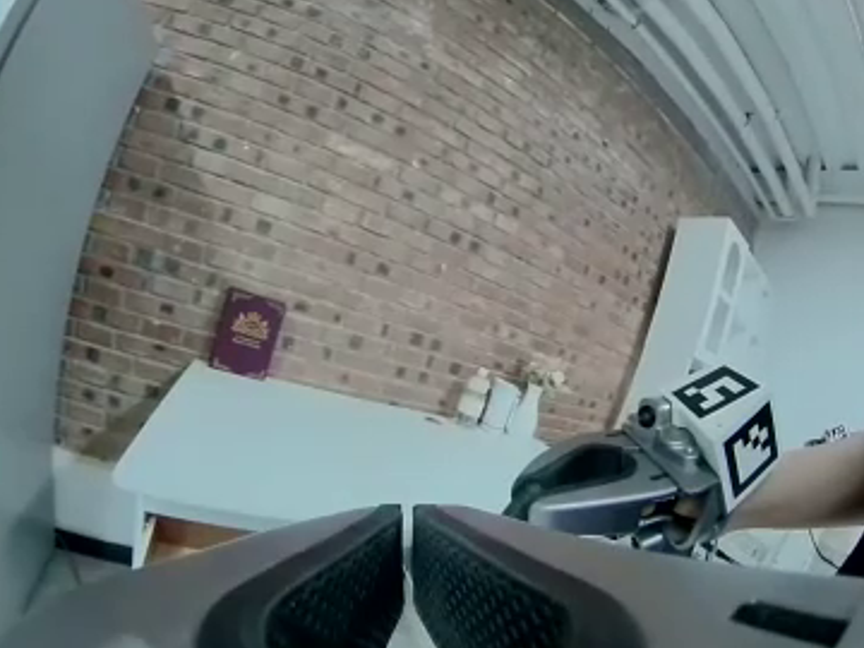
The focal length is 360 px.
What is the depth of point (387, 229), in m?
1.04
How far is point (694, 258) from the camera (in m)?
1.36
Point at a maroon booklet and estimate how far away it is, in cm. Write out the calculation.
Position in the image: (250, 325)
Edge pixels: (217, 325), (276, 343)
Apparent size = √((276 - 217)² + (343 - 325)²) = 62 px
True size ≈ 16.4 cm
Distance = focal length · true size / apparent size = 360 · 16.4 / 62 = 95.2 cm
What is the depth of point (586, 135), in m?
1.25
